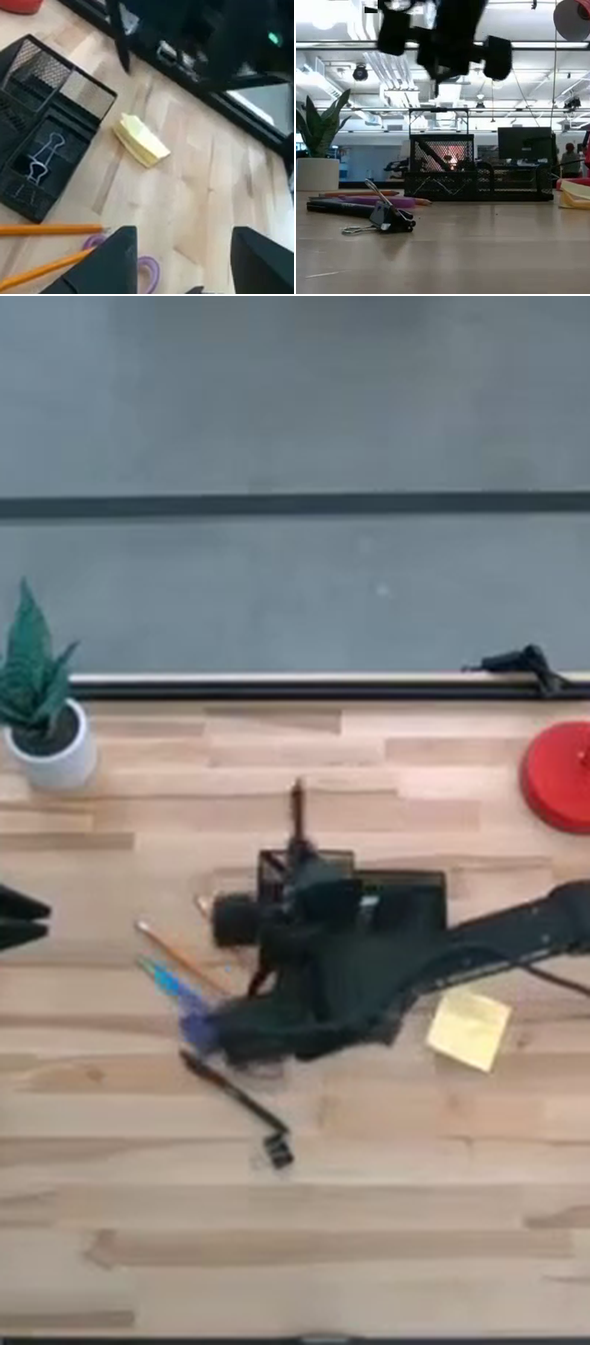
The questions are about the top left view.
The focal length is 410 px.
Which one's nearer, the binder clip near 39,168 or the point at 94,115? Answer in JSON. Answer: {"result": "binder clip near 39,168"}
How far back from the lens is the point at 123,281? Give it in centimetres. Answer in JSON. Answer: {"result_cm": 7.8}
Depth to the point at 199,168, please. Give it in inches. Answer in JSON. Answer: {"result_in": 22.1}
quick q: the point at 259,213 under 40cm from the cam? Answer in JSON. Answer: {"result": false}
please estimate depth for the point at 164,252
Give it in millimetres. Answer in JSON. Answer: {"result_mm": 379}
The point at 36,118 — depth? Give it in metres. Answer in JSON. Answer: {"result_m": 0.339}
